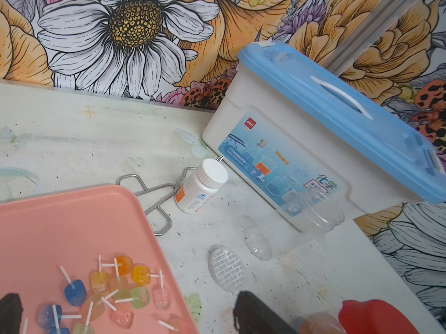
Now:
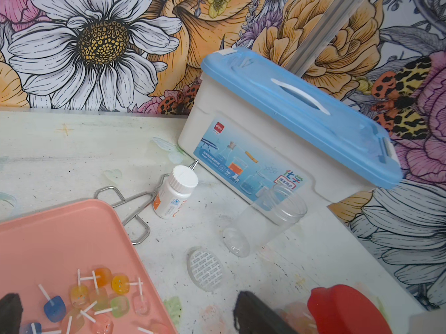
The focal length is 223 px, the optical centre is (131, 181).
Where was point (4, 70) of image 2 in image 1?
[32, 44]
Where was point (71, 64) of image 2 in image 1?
[99, 44]
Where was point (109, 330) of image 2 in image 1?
[129, 320]
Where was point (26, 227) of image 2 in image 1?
[48, 207]
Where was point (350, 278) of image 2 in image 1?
[373, 293]
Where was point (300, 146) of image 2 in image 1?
[339, 150]
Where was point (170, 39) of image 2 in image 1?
[204, 26]
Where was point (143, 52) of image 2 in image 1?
[175, 38]
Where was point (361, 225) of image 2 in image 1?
[385, 241]
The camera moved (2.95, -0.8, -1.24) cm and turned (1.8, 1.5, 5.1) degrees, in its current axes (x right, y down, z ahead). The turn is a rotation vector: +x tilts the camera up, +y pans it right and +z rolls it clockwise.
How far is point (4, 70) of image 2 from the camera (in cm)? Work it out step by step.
Same point in image 1: (32, 44)
Lens distortion: small, but non-square pixels can throw off triangulation
Estimated depth ≈ 42.6 cm
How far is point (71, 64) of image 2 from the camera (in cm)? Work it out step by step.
Same point in image 1: (99, 44)
Lens distortion: small, but non-square pixels can throw off triangulation
Estimated depth ≈ 46.0 cm
